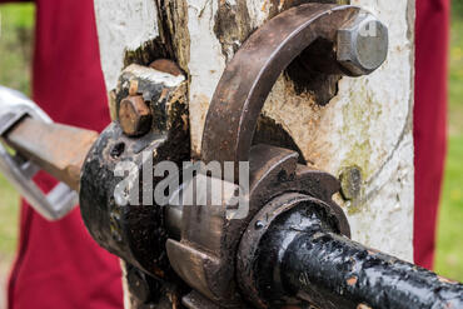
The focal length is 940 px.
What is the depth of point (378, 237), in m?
0.571
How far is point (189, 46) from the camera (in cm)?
51.1
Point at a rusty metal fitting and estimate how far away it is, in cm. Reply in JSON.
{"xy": [362, 44], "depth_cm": 46.4}
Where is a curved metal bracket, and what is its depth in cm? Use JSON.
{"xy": [263, 75], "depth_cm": 45.0}
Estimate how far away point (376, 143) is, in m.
0.543
